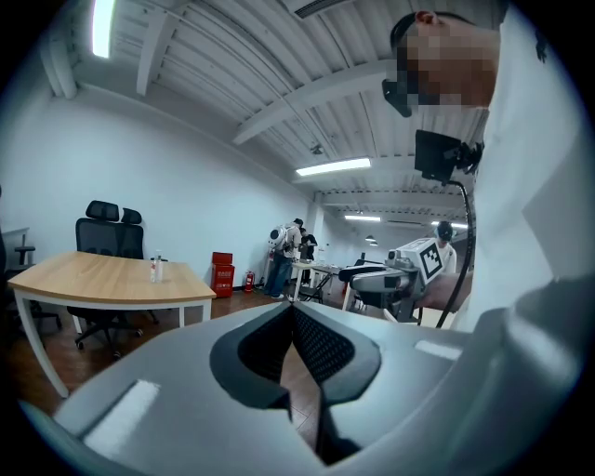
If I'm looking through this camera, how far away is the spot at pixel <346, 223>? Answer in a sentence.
The z-distance from the camera to the spot at pixel <346, 223> is 351.6cm.
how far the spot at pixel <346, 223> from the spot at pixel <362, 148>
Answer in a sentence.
Measured point to point, the spot at pixel <346, 223> and the spot at pixel <362, 148> are 224.6cm apart.
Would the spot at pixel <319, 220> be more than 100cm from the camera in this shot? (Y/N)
Y
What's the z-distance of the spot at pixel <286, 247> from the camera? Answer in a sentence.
The camera is separated from the spot at pixel <286, 247> by 171.8cm.
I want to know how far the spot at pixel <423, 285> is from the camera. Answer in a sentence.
The estimated depth of the spot at pixel <423, 285> from the camera is 19.0cm.
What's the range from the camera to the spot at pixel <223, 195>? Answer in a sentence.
The spot at pixel <223, 195> lies at roughly 157.3cm from the camera.
